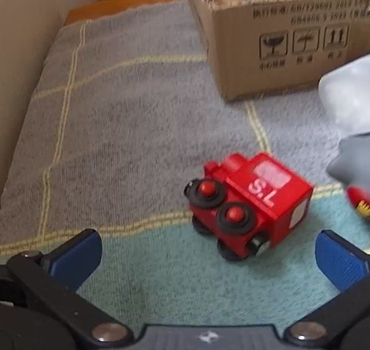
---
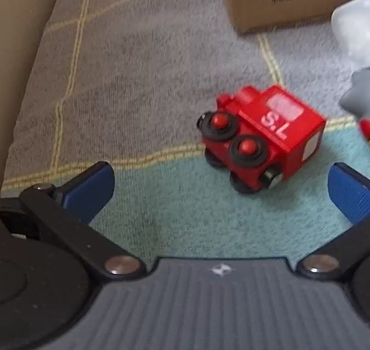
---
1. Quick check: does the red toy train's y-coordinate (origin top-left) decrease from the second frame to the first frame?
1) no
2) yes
1
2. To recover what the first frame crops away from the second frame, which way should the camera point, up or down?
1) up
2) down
2
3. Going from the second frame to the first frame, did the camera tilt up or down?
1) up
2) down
1
